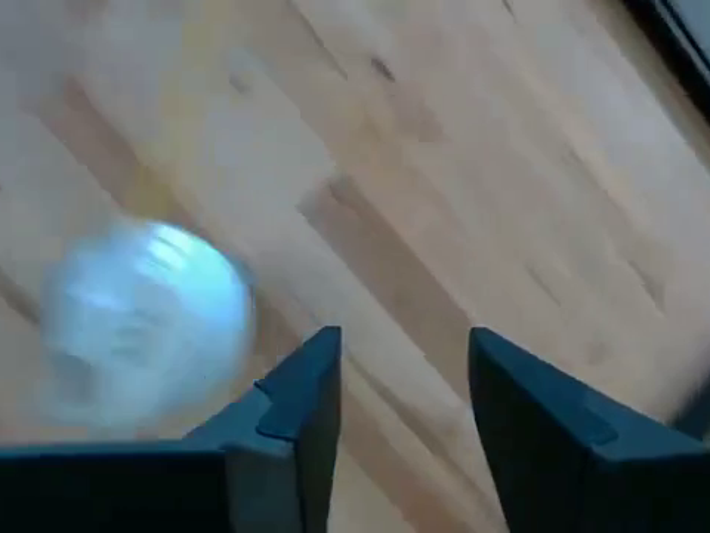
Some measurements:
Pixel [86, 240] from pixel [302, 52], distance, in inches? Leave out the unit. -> 7.6
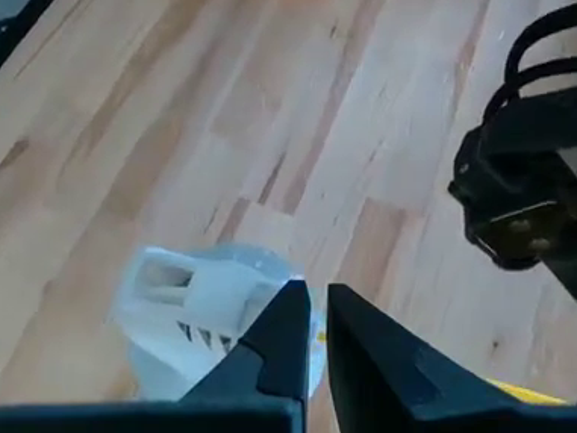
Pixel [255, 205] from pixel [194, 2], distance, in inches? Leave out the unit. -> 8.2
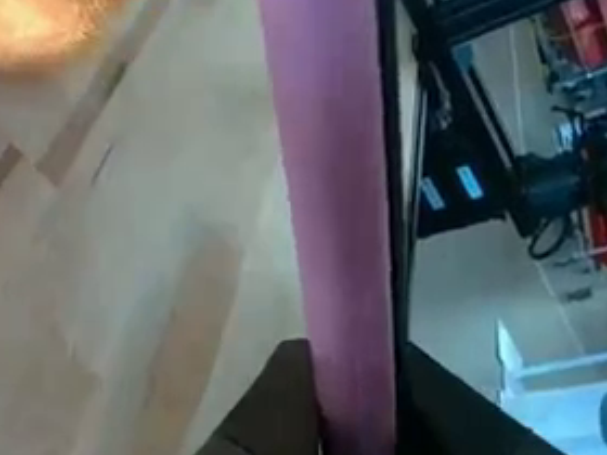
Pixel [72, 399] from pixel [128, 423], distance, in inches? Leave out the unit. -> 1.0
